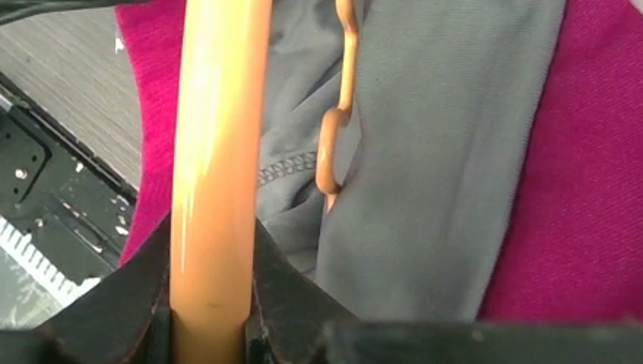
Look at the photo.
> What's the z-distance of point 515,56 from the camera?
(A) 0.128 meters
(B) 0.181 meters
B
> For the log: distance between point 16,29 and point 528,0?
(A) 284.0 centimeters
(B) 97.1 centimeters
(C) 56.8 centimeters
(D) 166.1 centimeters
C
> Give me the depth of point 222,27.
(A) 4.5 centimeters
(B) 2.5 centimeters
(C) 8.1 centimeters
C
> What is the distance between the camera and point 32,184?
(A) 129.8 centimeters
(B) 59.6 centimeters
B
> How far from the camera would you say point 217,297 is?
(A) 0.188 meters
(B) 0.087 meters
B
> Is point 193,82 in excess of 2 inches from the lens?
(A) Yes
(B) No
A
